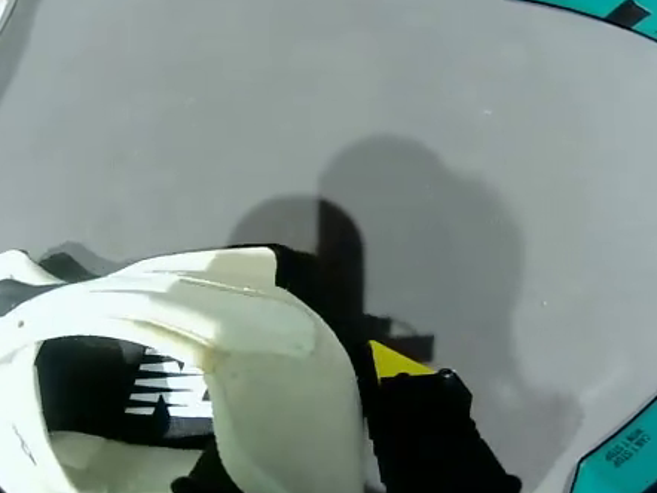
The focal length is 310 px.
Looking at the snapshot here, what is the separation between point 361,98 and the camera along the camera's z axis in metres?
0.160

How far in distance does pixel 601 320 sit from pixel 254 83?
28.1 centimetres

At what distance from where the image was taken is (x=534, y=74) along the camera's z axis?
6.24 inches

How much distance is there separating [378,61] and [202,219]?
0.134m

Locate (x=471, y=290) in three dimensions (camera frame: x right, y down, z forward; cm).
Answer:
(7.9, 2.5, 16.0)

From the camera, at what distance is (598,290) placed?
0.523 ft

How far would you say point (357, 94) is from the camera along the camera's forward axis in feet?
0.525

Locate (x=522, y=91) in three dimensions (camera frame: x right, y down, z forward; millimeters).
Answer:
(126, -101, 159)

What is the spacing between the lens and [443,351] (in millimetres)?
161

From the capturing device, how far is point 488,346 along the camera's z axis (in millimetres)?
161

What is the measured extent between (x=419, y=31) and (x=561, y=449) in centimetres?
32.8

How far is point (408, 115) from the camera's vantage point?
0.525 feet

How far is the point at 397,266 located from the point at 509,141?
0.337ft

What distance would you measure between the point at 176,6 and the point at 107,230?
166mm

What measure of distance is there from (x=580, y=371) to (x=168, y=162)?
1.007ft

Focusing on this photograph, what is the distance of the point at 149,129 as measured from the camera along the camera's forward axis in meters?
0.161

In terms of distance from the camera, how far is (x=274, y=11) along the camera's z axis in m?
0.160

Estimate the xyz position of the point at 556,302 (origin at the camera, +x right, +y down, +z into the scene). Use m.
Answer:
(0.144, 0.038, 0.160)
